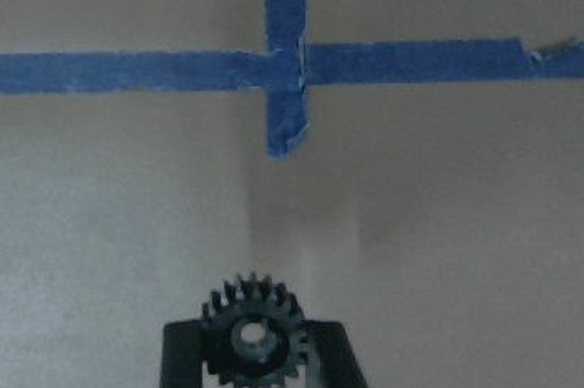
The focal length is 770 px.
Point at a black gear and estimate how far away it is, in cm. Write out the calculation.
Location: (256, 342)
Endpoints: (249, 277), (261, 386)
Size in pixels = sqrt((261 - 249)^2 + (386 - 277)^2) = 110 px
Actual size ≈ 2.1 cm
Distance = focal length * actual size / size in pixels = 770 * 2.1 / 110 = 14.7 cm
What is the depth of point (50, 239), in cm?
19.7
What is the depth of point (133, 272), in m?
0.197
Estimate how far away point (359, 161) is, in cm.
18.8
